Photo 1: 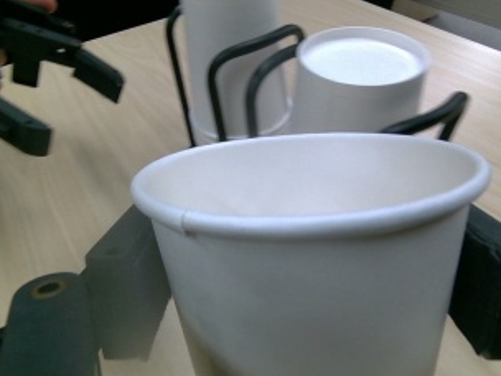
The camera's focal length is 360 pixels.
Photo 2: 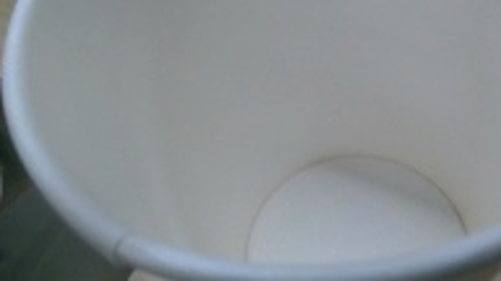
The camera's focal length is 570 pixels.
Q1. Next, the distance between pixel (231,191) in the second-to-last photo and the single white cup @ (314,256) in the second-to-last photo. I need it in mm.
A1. Roughly 49 millimetres.

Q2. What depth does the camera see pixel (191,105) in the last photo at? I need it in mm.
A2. It's about 90 millimetres away.

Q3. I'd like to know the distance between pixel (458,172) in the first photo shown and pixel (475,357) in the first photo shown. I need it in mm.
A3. The distance is about 178 millimetres.

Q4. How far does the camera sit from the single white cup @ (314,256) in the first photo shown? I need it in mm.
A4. 49 millimetres, roughly.

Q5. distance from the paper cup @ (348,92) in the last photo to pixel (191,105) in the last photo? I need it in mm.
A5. Roughly 33 millimetres.

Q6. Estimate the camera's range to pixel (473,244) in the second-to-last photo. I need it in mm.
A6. It's roughly 70 millimetres from the lens.

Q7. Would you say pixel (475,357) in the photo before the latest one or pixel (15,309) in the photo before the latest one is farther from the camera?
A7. My answer is pixel (475,357) in the photo before the latest one.

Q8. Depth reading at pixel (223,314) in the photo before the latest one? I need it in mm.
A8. About 59 millimetres.

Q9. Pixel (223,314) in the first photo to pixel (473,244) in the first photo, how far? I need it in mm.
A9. Straight line: 51 millimetres.

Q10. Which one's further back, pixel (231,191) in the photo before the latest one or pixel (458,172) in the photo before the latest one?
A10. Pixel (231,191) in the photo before the latest one is more distant.

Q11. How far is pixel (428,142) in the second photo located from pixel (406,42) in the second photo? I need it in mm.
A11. It's about 23 millimetres.

